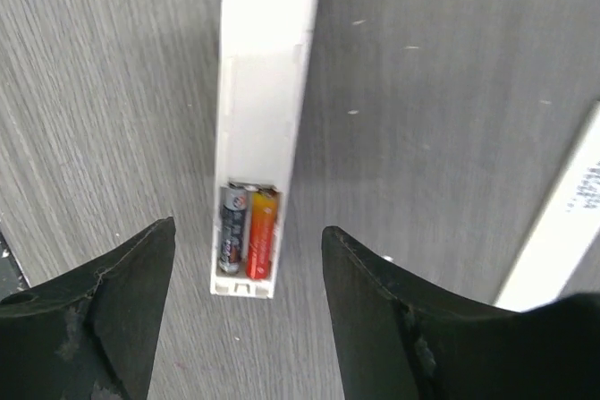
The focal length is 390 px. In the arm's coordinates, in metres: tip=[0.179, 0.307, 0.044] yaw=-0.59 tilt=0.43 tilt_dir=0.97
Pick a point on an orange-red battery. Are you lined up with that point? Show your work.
Orange-red battery: at (264, 208)
Going straight down, the gripper lands at: (246, 216)
Offset right in the image ≈ 0.007 m
Offset up in the image ≈ 0.004 m
Image right, in the arm's axes = (cos(yaw), sin(yaw)) = (cos(-0.59), sin(-0.59)) = (0.831, -0.556)
Image up, in the arm's axes = (-sin(yaw), cos(yaw)) = (0.556, 0.831)
Move = offset right × image right + offset up × image up = 0.007 × (0.831, -0.556) + 0.004 × (0.556, 0.831) = (0.008, -0.001) m
New position = tip + move = (0.179, 0.307) + (0.008, -0.001) = (0.187, 0.306) m
Length of the move = √(0.008² + (-0.001)²) = 0.008 m
Lined up (within 0.02 m)? 0.008 < 0.02, so yes
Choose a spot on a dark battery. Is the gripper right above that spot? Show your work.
Dark battery: at (234, 193)
Going straight down, the gripper lands at: (246, 216)
Offset right in the image ≈ -0.005 m
Offset up in the image ≈ 0.011 m
Image right, in the arm's axes = (cos(yaw), sin(yaw)) = (cos(-0.59), sin(-0.59)) = (0.831, -0.556)
Image up, in the arm's axes = (-sin(yaw), cos(yaw)) = (0.556, 0.831)
Move = offset right × image right + offset up × image up = -0.005 × (0.831, -0.556) + 0.011 × (0.556, 0.831) = (0.002, 0.012) m
New position = tip + move = (0.179, 0.307) + (0.002, 0.012) = (0.181, 0.319) m
Length of the move = √(0.002² + 0.012²) = 0.012 m
Lined up (within 0.02 m)? 0.012 < 0.02, so yes
